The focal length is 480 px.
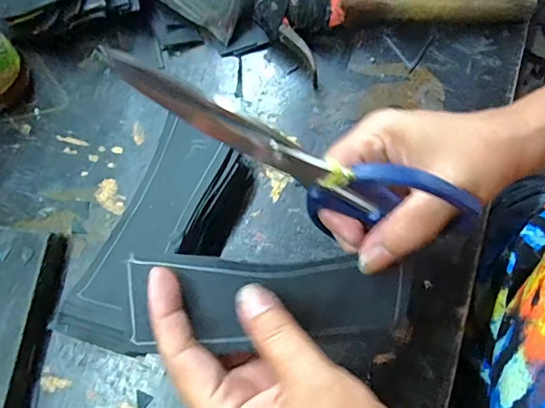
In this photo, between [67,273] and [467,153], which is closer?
[467,153]

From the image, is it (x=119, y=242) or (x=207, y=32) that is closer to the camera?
(x=119, y=242)

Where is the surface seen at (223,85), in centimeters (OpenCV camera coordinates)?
(-3.8, -9.6, 39.9)

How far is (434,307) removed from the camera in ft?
1.059

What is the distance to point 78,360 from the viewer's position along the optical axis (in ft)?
1.139

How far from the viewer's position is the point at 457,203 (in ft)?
0.774

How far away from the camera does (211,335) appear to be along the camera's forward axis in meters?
0.251

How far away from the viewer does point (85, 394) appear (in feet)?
1.116

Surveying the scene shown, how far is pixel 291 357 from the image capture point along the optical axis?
0.717ft

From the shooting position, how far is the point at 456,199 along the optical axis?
23.4 centimetres

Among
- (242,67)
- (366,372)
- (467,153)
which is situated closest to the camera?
(467,153)

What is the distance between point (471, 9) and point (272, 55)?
0.162m

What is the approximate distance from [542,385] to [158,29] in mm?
386

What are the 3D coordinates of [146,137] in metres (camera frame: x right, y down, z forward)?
(-0.098, -0.052, 0.393)

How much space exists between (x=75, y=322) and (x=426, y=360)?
0.232 m

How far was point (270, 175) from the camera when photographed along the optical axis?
0.370 m

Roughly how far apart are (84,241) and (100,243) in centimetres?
1.3

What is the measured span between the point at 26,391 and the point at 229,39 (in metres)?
0.300

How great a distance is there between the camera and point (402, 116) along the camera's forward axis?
25.5cm

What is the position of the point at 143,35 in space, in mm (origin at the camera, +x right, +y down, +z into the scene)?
(-106, -141, 418)

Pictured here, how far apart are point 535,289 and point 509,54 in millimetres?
192

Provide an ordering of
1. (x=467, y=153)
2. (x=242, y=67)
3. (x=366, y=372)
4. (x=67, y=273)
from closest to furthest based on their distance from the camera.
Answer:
1. (x=467, y=153)
2. (x=366, y=372)
3. (x=67, y=273)
4. (x=242, y=67)

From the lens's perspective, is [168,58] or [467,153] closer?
[467,153]
